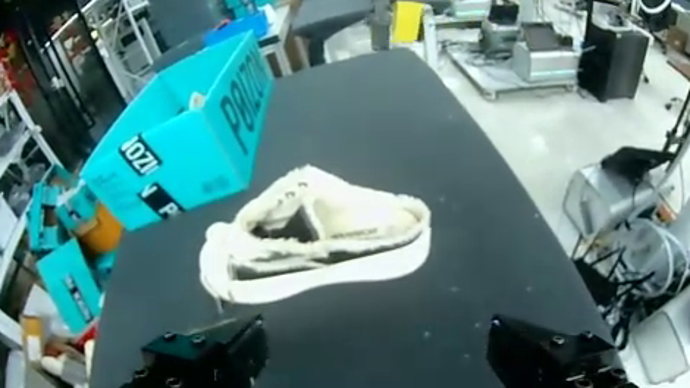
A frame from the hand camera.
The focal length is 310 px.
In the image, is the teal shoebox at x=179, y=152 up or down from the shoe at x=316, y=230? Up
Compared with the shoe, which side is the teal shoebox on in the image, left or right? Left
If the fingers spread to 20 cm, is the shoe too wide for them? Nope
